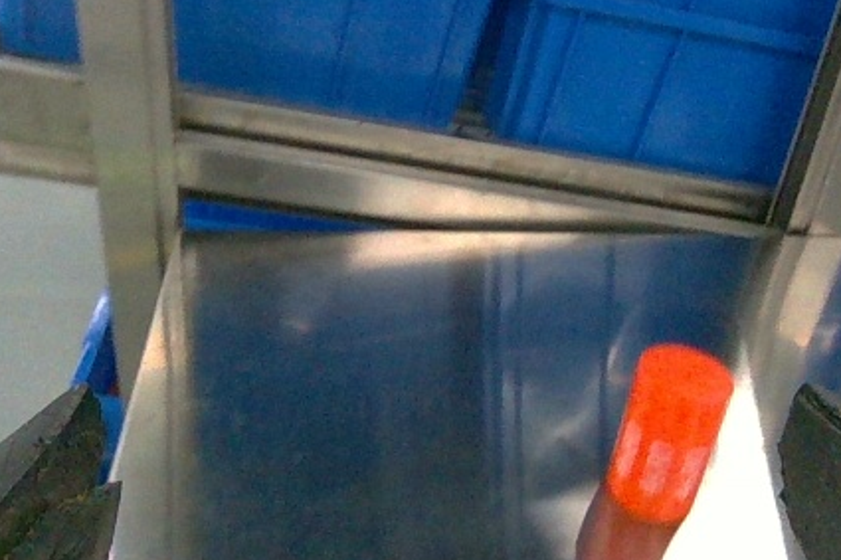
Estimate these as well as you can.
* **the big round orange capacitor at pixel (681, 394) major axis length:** 0.094 metres
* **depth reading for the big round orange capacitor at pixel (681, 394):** 0.388 metres
